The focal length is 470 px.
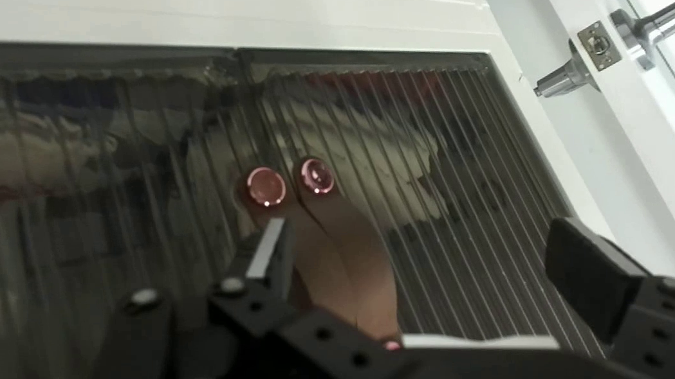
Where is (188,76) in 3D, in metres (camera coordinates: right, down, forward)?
(-0.066, -0.051, 0.208)

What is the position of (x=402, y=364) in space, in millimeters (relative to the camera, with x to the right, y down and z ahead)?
(11, 31, 83)

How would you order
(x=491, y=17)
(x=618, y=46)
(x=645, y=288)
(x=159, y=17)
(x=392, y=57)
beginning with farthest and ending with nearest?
(x=618, y=46) → (x=491, y=17) → (x=392, y=57) → (x=159, y=17) → (x=645, y=288)

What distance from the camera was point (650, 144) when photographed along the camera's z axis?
0.569 m

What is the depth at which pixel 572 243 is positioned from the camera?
148 mm

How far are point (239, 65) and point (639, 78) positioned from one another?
0.536 m

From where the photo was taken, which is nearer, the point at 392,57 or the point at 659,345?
the point at 659,345

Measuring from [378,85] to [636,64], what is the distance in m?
0.462

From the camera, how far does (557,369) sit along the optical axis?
9.2 centimetres

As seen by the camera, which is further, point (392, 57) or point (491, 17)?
point (491, 17)

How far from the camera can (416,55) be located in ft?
0.968

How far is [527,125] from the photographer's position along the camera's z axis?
316 mm

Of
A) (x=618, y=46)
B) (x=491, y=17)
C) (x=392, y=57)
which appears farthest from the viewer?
(x=618, y=46)

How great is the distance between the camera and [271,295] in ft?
0.362

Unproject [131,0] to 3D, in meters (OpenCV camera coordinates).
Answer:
(-0.086, -0.079, 0.193)

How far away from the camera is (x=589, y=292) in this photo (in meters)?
0.139

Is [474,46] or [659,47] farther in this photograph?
[659,47]

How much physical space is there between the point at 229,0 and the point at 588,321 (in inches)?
7.82

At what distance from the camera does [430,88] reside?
0.968 ft

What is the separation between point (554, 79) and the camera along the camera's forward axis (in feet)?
2.189

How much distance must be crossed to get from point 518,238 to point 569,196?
0.047 meters

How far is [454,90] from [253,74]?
0.140m
